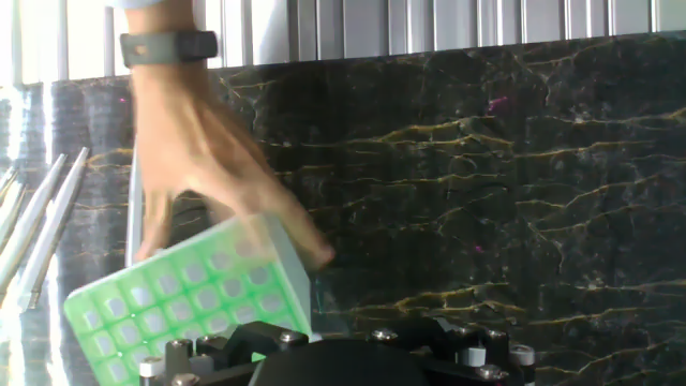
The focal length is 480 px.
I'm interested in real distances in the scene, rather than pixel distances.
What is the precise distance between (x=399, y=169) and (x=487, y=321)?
0.504 ft

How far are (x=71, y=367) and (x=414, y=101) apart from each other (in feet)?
1.237

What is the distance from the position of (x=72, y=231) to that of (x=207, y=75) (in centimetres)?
20.1

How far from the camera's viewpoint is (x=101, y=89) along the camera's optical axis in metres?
0.421

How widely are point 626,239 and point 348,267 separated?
9.69 inches

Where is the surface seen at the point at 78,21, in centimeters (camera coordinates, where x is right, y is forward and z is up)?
(-23.2, 42.2, 14.4)

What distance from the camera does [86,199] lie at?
0.421 metres

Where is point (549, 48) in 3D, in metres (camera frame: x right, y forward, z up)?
(0.179, 0.430, 0.123)

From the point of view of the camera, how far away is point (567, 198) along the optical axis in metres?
0.429

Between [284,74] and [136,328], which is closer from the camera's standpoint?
[136,328]

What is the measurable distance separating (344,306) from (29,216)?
0.283 meters

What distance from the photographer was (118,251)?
421mm

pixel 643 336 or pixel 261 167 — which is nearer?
pixel 261 167

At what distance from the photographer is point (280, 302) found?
0.947 ft

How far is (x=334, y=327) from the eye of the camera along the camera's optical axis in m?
0.425

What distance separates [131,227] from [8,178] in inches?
4.48

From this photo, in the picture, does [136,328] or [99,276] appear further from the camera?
[99,276]

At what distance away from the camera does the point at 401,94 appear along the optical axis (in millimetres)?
427

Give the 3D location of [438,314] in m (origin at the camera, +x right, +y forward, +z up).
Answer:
(0.082, 0.427, -0.111)

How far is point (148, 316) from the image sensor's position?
294mm

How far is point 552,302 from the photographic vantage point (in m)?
0.428
